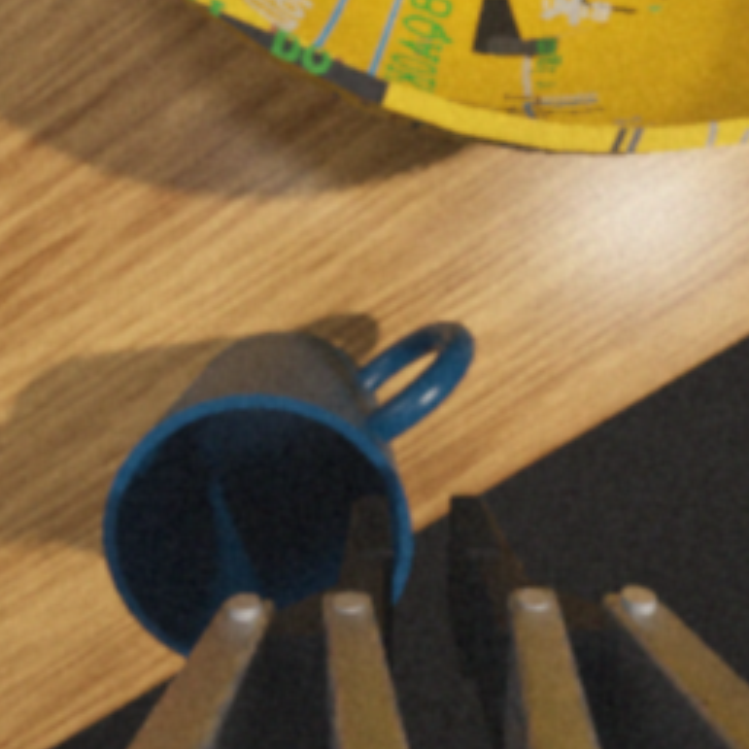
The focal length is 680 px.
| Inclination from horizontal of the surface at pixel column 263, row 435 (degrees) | 0 deg |
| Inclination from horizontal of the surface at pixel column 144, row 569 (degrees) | 90 deg |
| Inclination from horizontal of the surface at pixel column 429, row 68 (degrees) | 60 deg |
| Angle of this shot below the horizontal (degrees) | 78 deg |
